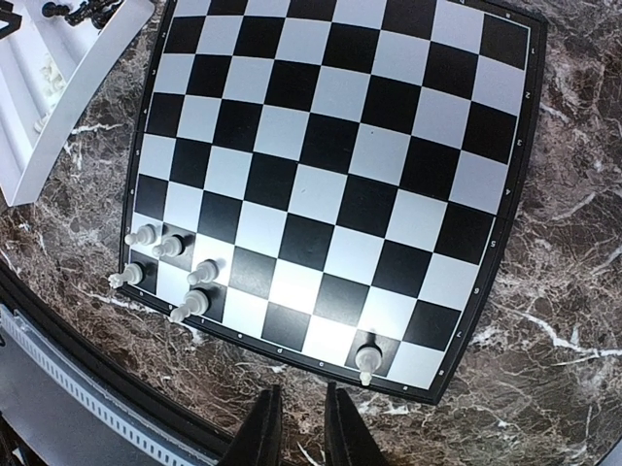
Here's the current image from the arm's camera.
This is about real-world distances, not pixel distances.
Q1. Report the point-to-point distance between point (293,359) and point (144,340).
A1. 15.7 cm

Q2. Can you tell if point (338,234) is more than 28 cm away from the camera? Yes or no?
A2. no

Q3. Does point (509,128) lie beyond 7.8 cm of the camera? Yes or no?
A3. yes

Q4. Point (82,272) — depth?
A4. 29.7 cm

